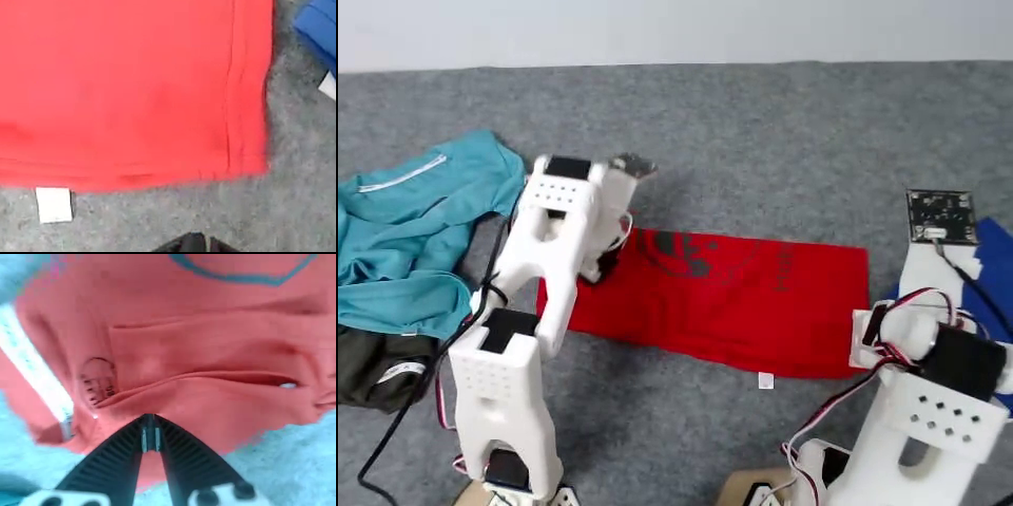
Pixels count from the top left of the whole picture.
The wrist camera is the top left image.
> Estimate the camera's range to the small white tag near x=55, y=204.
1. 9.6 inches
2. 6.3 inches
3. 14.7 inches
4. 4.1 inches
1
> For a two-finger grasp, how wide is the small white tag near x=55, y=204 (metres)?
0.016 metres
